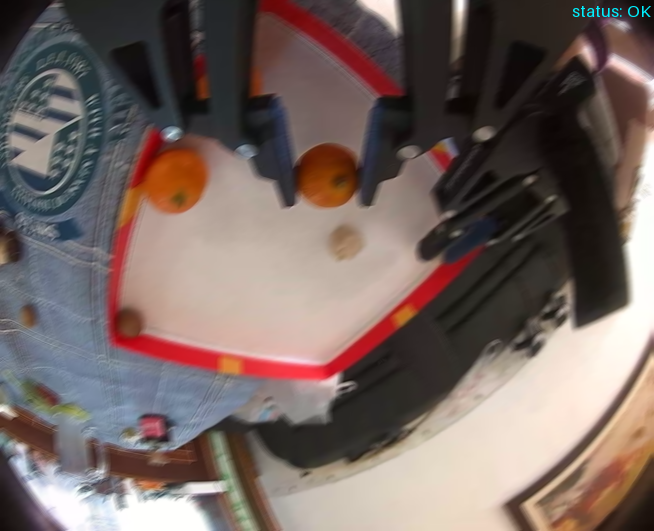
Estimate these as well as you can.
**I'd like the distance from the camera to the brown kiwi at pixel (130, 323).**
Around 15.3cm

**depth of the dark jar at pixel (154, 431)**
Around 27.2cm

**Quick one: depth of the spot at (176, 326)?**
Around 19.1cm

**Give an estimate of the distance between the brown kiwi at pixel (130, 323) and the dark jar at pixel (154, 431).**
Around 29.7cm

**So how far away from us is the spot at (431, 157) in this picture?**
Around 16.5cm

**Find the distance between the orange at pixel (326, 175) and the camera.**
Around 10.6cm

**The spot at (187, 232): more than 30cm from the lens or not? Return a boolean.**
False

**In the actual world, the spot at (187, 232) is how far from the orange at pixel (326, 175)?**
Around 10.0cm

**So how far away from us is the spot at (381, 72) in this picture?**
Around 9.5cm

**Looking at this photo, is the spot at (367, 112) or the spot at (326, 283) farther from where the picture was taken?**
The spot at (326, 283)

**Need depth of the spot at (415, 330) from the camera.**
Around 91.1cm

